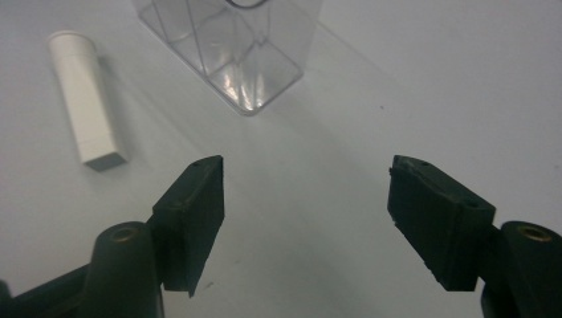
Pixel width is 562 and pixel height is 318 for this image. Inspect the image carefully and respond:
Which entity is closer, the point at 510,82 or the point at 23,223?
the point at 23,223

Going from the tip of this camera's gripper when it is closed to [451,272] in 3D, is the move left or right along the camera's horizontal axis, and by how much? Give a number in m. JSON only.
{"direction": "right", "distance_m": 0.034}

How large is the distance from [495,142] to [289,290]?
0.176m

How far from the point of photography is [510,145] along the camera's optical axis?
0.668 ft

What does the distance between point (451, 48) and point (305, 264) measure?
0.678 ft

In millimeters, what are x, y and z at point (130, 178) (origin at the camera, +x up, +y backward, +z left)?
(-12, -172, 90)

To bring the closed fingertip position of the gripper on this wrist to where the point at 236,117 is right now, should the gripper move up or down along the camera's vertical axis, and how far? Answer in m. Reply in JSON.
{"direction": "up", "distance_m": 0.034}

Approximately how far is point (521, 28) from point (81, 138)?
1.128 feet

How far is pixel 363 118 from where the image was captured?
0.661 feet

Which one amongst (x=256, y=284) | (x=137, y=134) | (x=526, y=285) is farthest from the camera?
(x=137, y=134)

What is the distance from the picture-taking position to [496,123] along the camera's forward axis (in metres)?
0.209

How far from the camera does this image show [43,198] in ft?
0.533

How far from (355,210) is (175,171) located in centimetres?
11.3

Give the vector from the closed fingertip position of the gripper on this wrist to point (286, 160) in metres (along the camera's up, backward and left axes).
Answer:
(0.005, -0.073, 0.005)

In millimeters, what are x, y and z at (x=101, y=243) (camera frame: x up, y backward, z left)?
(-18, -62, 39)

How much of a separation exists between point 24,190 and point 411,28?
293mm

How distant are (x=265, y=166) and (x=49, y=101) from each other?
0.481ft

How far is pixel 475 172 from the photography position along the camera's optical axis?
0.635 ft

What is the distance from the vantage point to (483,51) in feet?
0.767

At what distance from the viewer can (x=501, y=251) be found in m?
0.062

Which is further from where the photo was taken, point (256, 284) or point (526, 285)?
point (256, 284)

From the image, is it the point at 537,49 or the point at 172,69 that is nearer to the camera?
the point at 172,69

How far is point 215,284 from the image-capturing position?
0.507 ft

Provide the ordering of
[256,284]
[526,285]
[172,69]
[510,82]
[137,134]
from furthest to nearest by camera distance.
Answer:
[510,82]
[172,69]
[137,134]
[256,284]
[526,285]

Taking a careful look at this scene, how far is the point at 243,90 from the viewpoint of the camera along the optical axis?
197mm

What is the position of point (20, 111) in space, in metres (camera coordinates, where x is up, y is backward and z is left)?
(0.029, -0.181, 0.164)

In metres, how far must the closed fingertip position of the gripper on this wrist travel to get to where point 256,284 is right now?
0.079
